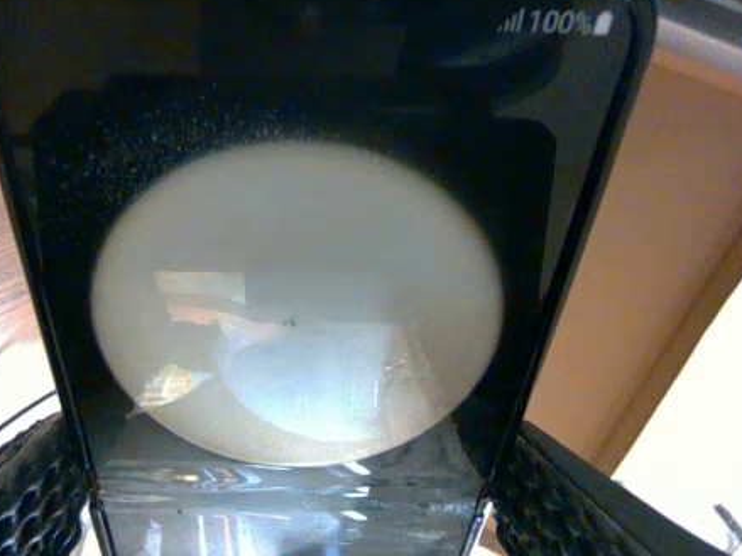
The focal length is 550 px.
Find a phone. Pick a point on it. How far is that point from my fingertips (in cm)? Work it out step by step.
Where the fingertips would meet: at (294, 447), depth ≈ 9.5 cm
Phone: at (305, 130), depth ≈ 6.4 cm
Forward = object depth - fingertip depth = 6.4 - 9.5 = -3.1 cm
Right of the fingertips ≈ 0.2 cm
Down from the fingertips ≈ -4.8 cm
Total distance = √(forward² + right² + down²) = √((-3.1)² + 0.2² + (-4.8)²) = 5.7 cm
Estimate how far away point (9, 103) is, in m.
0.06
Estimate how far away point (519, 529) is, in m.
0.09
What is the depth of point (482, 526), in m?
0.10
